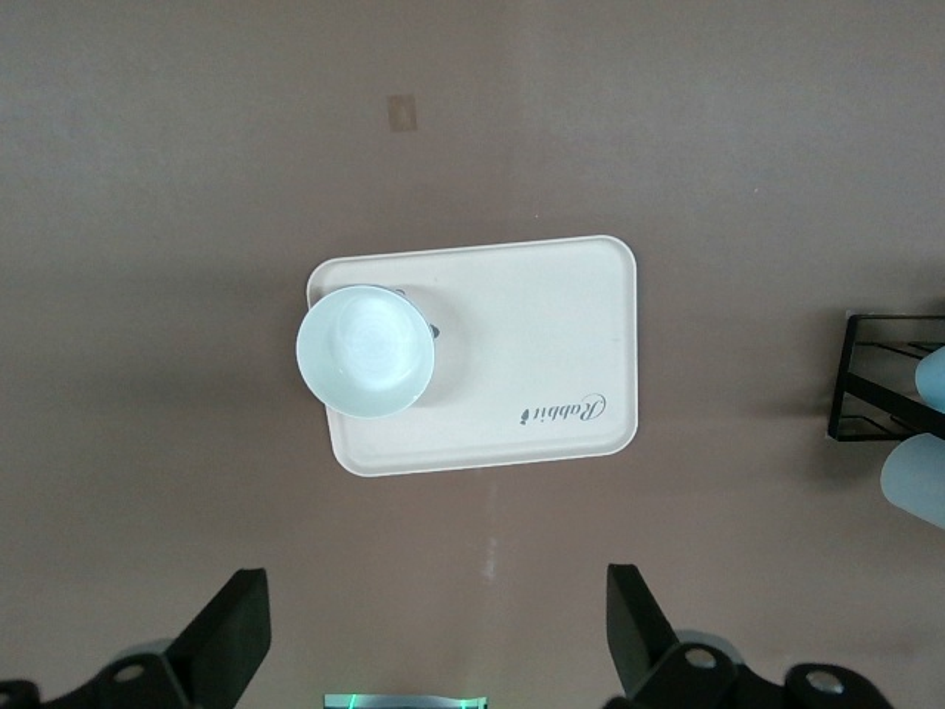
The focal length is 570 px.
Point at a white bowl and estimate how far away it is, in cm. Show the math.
Position in the image: (365, 338)
Endpoints: (297, 351), (433, 351)
Size in the image = 433 - 297 = 136 px
True size: about 11.8 cm
Depth = focal length * true size / size in the image = 570 * 11.8 / 136 = 49.5 cm
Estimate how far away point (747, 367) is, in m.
0.571
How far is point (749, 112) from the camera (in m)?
0.506
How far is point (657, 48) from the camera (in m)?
0.489
